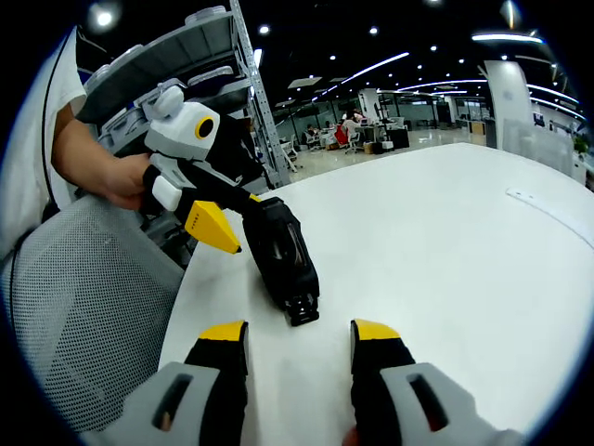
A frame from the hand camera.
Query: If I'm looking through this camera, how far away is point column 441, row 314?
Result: Somewhere near 11.4 cm.
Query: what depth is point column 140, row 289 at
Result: Maybe 18.2 cm.
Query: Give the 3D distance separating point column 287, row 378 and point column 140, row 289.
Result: About 21.2 cm apart.
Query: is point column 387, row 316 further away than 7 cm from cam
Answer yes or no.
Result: Yes
